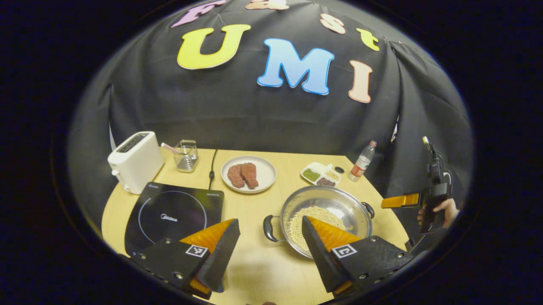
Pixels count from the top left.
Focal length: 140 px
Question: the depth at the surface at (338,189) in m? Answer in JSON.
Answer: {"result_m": 0.398}

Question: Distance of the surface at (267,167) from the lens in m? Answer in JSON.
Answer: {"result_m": 0.563}

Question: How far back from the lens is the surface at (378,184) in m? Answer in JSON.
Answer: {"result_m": 0.905}

